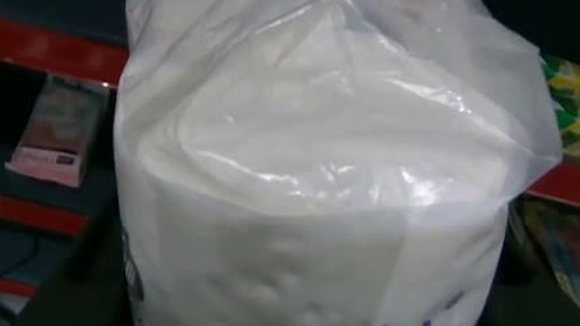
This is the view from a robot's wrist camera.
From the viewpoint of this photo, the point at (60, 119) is 72.7 cm away.
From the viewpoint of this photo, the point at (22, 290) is 98.0 cm away.
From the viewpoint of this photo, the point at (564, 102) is 42.7 cm away.
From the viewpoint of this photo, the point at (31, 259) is 99.4 cm away.
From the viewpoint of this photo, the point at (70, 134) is 71.9 cm away.
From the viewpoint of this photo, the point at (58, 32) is 36.6 cm away.
